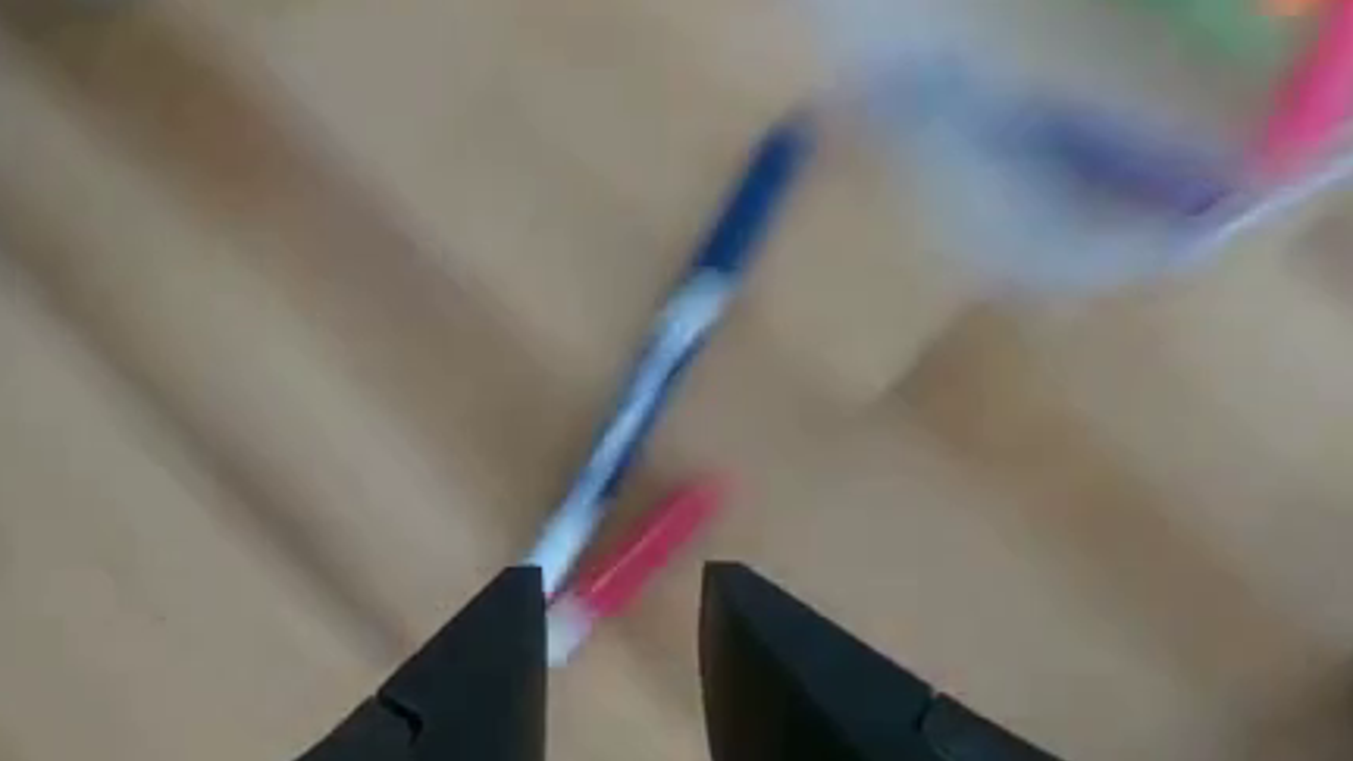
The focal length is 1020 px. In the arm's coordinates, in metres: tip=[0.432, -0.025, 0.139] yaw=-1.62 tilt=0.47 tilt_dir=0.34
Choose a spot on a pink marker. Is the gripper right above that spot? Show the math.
Pink marker: pixel (634, 555)
Where the gripper would land: (684, 549)
Gap right in the picture ≈ -0.011 m
Gap up in the picture ≈ -0.002 m
Picture right, in the arm's axes = (cos(yaw), sin(yaw)) = (cos(-1.62), sin(-1.62)) = (-0.049, -0.999)
Picture up, in the arm's axes = (-sin(yaw), cos(yaw)) = (0.999, -0.049)
Move = gap right × picture right + gap up × picture up = -0.011 × (-0.049, -0.999) + (-0.002) × (0.999, -0.049) = (-0.001, 0.011) m
Target = tip + move = (0.432, -0.025) + (-0.001, 0.011) = (0.431, -0.014) m
Distance to move = √((-0.001)² + 0.011²) = 0.011 m
Lined up (within 0.02 m)? 0.011 < 0.02, so yes
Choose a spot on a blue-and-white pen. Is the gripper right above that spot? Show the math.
Blue-and-white pen: pixel (665, 367)
Where the gripper would land: (684, 549)
Gap right in the picture ≈ -0.004 m
Gap up in the picture ≈ 0.044 m
Picture right, in the arm's axes = (cos(yaw), sin(yaw)) = (cos(-1.62), sin(-1.62)) = (-0.049, -0.999)
Picture up, in the arm's axes = (-sin(yaw), cos(yaw)) = (0.999, -0.049)
Move = gap right × picture right + gap up × picture up = -0.004 × (-0.049, -0.999) + 0.044 × (0.999, -0.049) = (0.044, 0.002) m
Target = tip + move = (0.432, -0.025) + (0.044, 0.002) = (0.476, -0.023) m
Distance to move = √(0.044² + 0.002²) = 0.044 m
Lined up (within 0.02 m)? 0.044 ≥ 0.02, so no
